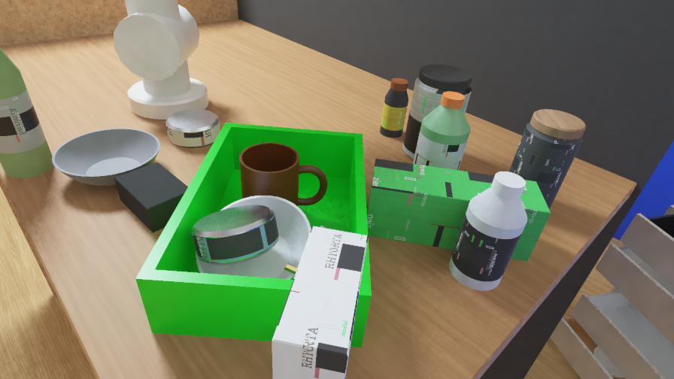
Compare the depth of the can at (235, 234) and the point at (337, 56); which is closer to the camera? the can at (235, 234)
I'd like to know the distance between the bottle at (490, 233) and the mug at (279, 179). 23.7 cm
For this image, is the bottle at (490, 233) less than 100 cm away from the camera? Yes or no? yes
Between the can at (235, 234) and the point at (478, 271), how far is it? 26.4 cm
The mug at (279, 179) is how far from the camera? 46.8 cm
